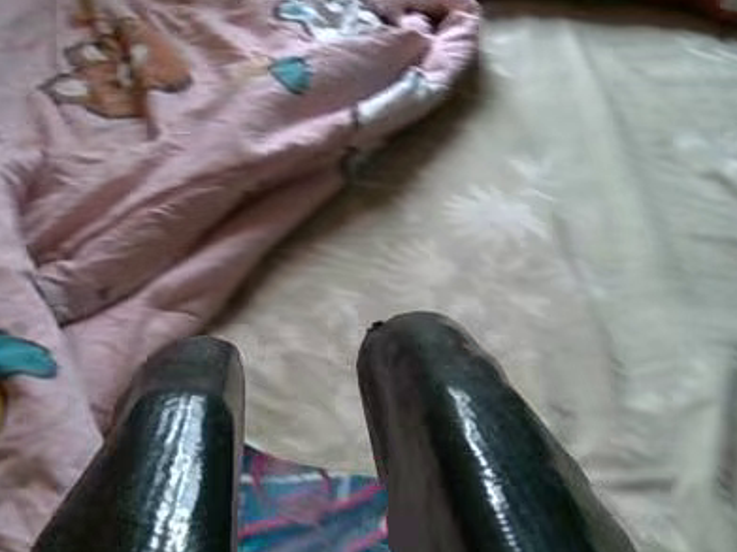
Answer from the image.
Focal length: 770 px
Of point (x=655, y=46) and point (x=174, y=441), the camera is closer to point (x=174, y=441).
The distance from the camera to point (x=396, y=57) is 0.80m.
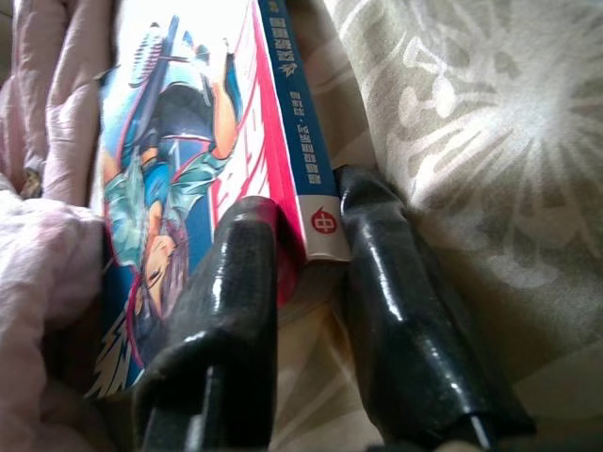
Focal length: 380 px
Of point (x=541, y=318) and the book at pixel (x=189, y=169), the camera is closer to point (x=541, y=318).
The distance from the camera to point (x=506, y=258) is 0.07m.
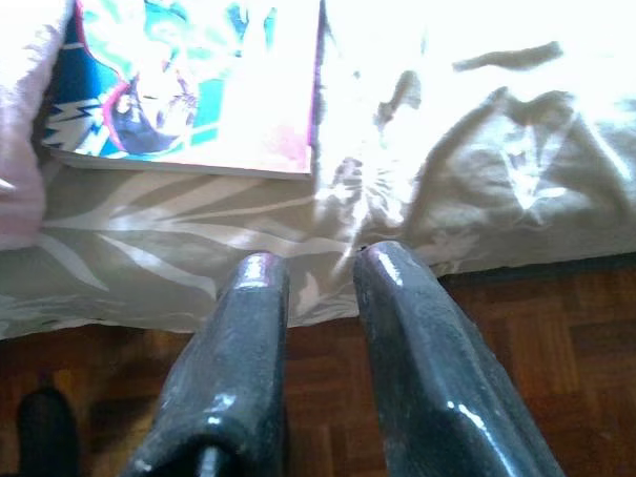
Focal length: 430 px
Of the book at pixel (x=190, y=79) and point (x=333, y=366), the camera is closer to the book at pixel (x=190, y=79).
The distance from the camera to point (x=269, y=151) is 0.24m.
